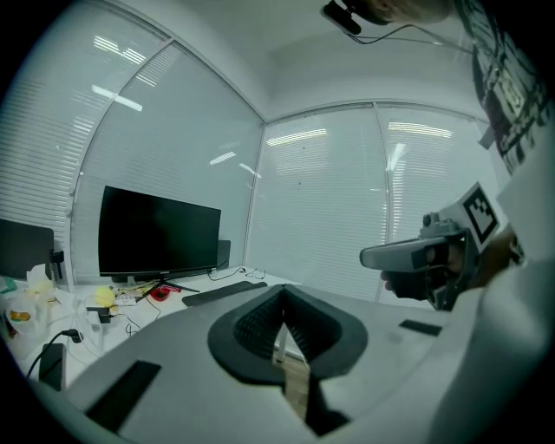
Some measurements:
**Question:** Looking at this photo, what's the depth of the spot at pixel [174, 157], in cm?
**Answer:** It's 62.2 centimetres away.

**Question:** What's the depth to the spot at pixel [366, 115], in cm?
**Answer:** Roughly 81.9 centimetres from the viewpoint.

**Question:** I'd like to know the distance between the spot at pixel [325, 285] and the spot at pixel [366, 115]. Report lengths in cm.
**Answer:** Somewhere around 143.9 centimetres.

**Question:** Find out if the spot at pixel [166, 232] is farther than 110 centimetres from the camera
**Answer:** no

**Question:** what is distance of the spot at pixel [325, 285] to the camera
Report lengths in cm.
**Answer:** I'd estimate 85.7 centimetres.

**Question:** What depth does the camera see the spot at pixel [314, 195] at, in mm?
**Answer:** It's about 980 millimetres away.

